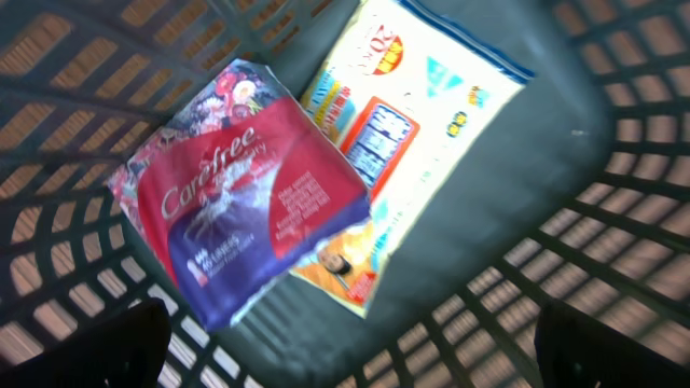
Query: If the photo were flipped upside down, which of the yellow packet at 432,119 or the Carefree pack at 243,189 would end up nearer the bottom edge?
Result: the yellow packet
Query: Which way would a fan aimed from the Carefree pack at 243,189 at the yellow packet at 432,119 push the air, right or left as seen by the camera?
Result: right
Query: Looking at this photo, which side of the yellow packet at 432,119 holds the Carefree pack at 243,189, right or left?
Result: left
